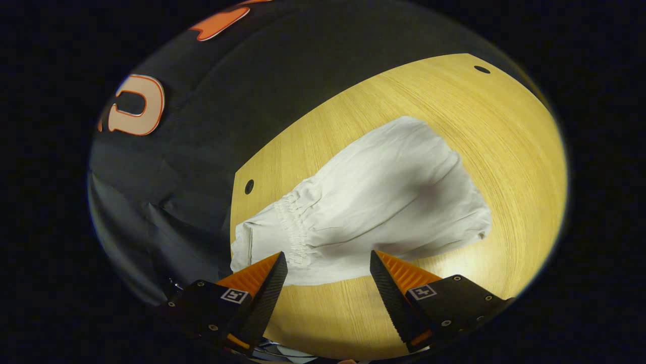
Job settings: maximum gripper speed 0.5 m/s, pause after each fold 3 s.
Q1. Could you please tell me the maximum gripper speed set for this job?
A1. The maximum gripper speed is set to 0.5 m/s.

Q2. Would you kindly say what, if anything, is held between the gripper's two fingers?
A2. Nothing appears to be held

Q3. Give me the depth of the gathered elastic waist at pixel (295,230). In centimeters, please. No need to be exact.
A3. 27 centimetres

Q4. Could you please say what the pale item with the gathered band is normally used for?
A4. Probably wearing, as a garment

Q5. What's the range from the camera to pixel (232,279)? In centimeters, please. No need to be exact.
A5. 8 centimetres

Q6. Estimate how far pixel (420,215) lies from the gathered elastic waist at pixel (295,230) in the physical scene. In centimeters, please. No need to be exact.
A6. 20 centimetres

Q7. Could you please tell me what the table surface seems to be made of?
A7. Light wood or wood-effect board

